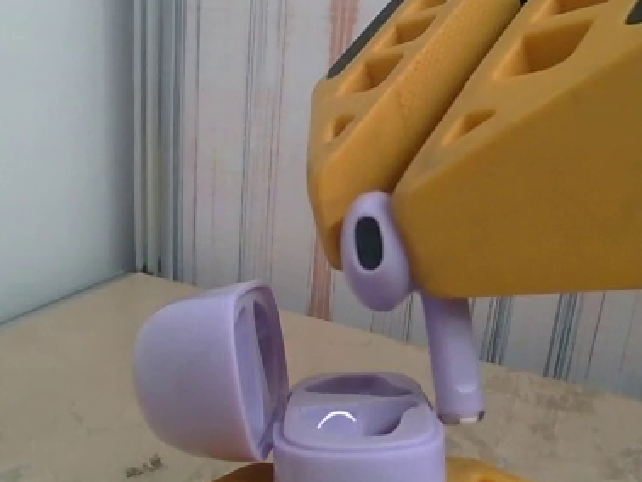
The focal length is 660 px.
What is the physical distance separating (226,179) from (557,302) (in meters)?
0.437

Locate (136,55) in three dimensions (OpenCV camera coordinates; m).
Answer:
(-0.235, -0.238, 0.861)

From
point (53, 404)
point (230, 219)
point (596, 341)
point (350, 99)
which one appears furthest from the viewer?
point (230, 219)

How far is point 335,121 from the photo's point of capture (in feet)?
0.329

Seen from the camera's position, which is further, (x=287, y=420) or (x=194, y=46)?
(x=194, y=46)

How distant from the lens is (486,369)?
2.232ft

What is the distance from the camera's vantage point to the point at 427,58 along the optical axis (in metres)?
0.101

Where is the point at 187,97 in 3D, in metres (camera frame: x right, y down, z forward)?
(-0.170, -0.184, 0.862)

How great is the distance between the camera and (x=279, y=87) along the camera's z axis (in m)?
0.806

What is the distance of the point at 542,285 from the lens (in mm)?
80

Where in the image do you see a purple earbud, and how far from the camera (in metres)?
[405,274], 0.082 metres

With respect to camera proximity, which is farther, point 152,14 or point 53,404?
point 152,14

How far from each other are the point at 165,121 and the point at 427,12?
805 millimetres

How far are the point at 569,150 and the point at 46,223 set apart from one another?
2.802 feet

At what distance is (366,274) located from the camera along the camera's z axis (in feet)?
0.265

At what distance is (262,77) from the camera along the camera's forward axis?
811 mm

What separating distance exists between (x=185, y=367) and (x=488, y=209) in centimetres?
3.9

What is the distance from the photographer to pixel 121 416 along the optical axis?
0.553 metres
